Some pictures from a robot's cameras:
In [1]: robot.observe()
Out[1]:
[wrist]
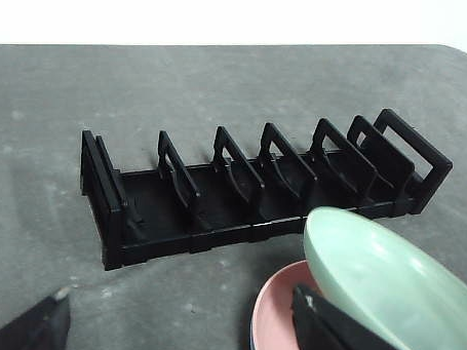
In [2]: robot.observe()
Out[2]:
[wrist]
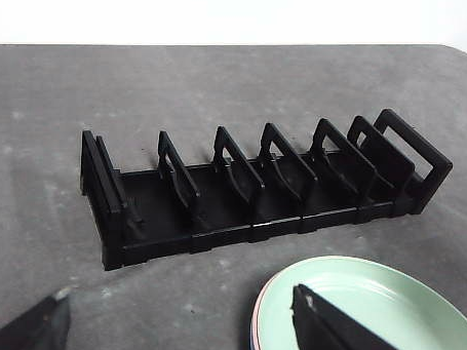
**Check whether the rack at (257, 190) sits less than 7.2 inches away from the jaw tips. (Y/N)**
N

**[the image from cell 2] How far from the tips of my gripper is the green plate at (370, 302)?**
15.2 inches

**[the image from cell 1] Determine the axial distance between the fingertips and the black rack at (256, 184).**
12.9 inches

